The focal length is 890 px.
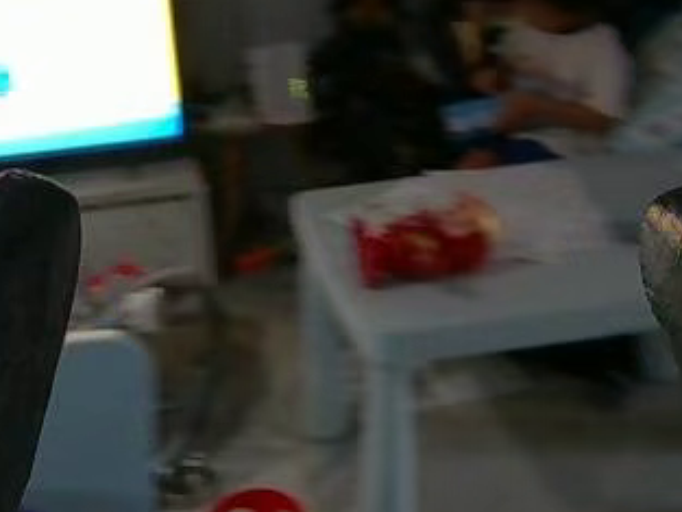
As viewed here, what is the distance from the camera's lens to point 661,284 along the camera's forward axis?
0.10m

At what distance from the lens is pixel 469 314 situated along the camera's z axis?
1038 mm

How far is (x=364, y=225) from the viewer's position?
44.27 inches

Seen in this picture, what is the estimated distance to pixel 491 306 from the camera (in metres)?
1.05

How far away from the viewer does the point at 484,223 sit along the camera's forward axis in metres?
1.11

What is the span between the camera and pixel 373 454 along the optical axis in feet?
3.57

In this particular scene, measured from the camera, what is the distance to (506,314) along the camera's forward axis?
103.7 cm
